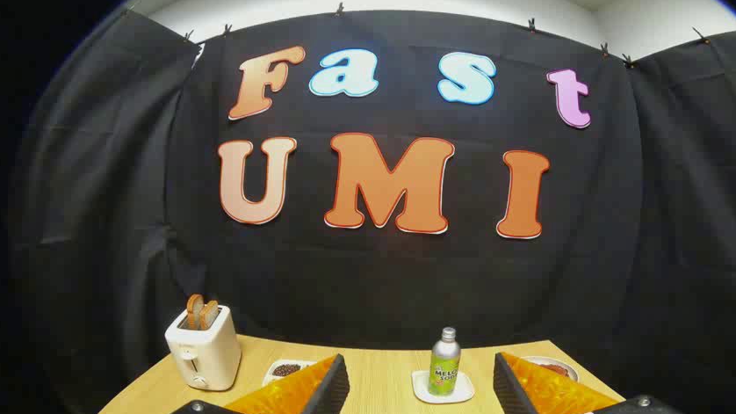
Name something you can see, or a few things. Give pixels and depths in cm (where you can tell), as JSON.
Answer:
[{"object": "small bowl", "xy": [285, 370]}, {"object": "white toaster", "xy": [203, 345], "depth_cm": 44.0}, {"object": "white coaster", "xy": [461, 389], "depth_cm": 49.1}]

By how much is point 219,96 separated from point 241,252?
2.153ft

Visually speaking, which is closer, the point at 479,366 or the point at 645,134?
the point at 479,366

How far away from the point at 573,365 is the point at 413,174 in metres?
0.759

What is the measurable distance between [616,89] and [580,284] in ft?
2.976

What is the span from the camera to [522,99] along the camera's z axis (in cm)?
77.0

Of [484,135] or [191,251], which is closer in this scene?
[484,135]

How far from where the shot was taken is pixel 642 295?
63.3 centimetres

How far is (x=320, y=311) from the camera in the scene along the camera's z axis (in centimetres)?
85.3

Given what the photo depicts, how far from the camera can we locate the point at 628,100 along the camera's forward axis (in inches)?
28.21

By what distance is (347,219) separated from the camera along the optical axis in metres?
0.833

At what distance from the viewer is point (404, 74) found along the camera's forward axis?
0.811 metres

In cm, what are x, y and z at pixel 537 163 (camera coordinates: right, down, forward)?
(50.8, -16.8, 76.4)

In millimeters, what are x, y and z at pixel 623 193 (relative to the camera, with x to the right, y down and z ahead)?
(878, -90, 719)

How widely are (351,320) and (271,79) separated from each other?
95.0 cm

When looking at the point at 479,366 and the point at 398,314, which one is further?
the point at 398,314

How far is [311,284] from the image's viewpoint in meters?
0.856

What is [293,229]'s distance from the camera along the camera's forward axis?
0.861 metres
